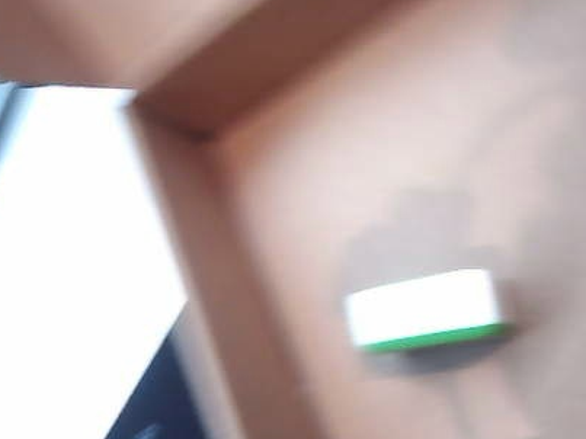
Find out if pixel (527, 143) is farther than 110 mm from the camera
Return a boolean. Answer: True
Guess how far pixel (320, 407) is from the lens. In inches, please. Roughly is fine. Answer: About 10 in
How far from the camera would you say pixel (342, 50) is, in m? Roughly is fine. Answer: About 0.27 m
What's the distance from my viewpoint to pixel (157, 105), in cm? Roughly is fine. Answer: About 26 cm
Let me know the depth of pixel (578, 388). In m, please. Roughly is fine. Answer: About 0.22 m
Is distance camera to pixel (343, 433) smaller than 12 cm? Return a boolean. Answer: False
